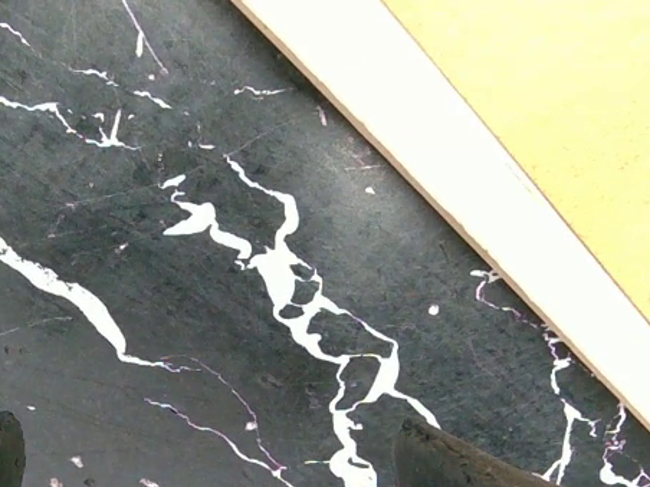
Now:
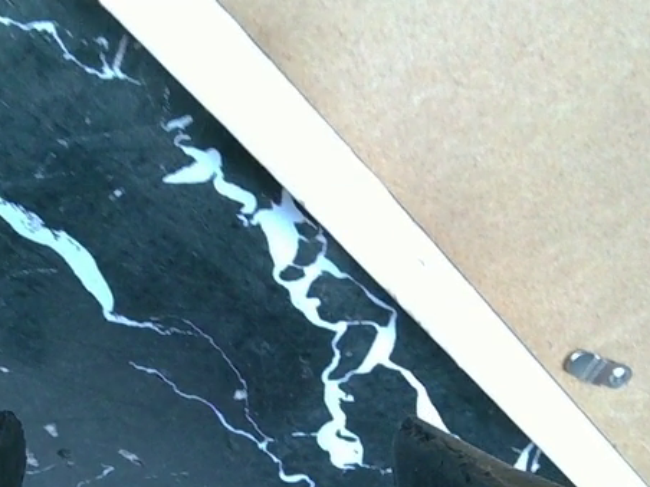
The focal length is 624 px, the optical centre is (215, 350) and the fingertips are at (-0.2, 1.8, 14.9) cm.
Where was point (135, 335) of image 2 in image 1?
[148, 373]
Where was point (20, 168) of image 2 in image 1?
[35, 230]
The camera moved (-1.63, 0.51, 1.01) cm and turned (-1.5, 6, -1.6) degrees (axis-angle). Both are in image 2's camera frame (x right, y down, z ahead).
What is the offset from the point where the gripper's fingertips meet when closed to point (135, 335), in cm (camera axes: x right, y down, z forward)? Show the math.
Same point in image 1: (148, 373)
Lens distortion: small
Corrected for the turn = (148, 373) rotated by (1.5, -6, 1.6) degrees = (81, 354)
Shift in x = 81 - 135 = -54 px
Pixels from centre = 81 - 215 = -134 px
Depth = (focal length × move right - pixels from centre × move ahead) / shift = (624 × (-1.63) - (-134) × 1.01) / (-54) = (-1017.12 - (-135.34)) / (-54) = -881.78 / (-54) = 16.3 cm
Right of the camera = (x - centre x) × depth / focal length = (135 - 215) × 16.3 / 624 = -2.1 cm
Down from the camera = (y - centre y) × depth / focal length = (335 - 350) × 16.3 / 624 = -0.4 cm
From the fingertips = (right, down, depth) - fingertips = (-2.1, -0.4, 16.3) - (-0.2, 1.8, 14.9) = (-1.9, -2.2, 1.4) cm
Between the fingers? no
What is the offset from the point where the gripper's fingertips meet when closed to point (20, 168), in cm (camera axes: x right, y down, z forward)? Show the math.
Same point in image 1: (35, 230)
Lens distortion: small
Corrected for the turn = (35, 230) rotated by (1.5, -6, 1.6) degrees = (-36, 202)
Shift in x = -36 - 20 = -56 px
Pixels from centre = -36 - 215 = -251 px
Depth = (focal length × move right - pixels from centre × move ahead) / shift = (624 × (-1.63) - (-251) × 1.01) / (-56) = (-1017.12 - (-253.51)) / (-56) = -763.61 / (-56) = 13.6 cm
Right of the camera = (x - centre x) × depth / focal length = (20 - 215) × 13.6 / 624 = -4.2 cm
Down from the camera = (y - centre y) × depth / focal length = (168 - 350) × 13.6 / 624 = -4.0 cm
From the fingertips = (right, down, depth) - fingertips = (-4.2, -4.0, 13.6) - (-0.2, 1.8, 14.9) = (-4.0, -5.8, -1.3) cm
Between the fingers? no
